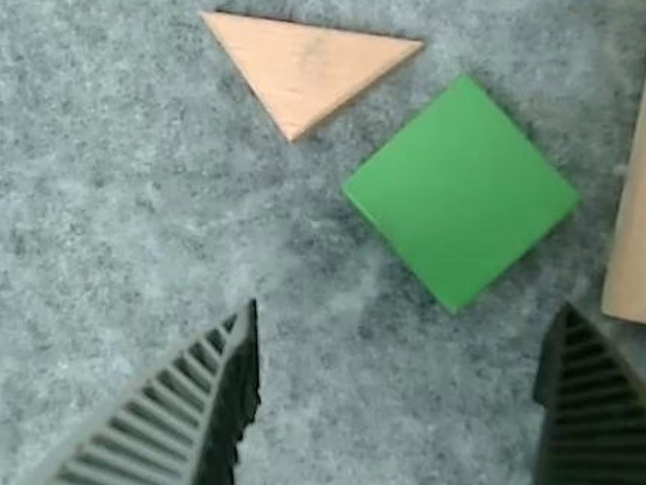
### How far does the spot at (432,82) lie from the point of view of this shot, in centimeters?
15.0 cm

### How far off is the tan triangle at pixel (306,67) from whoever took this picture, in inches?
5.8 in

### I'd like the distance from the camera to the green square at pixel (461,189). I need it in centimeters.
14.0 cm

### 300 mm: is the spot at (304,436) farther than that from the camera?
no

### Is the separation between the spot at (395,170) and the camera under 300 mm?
yes

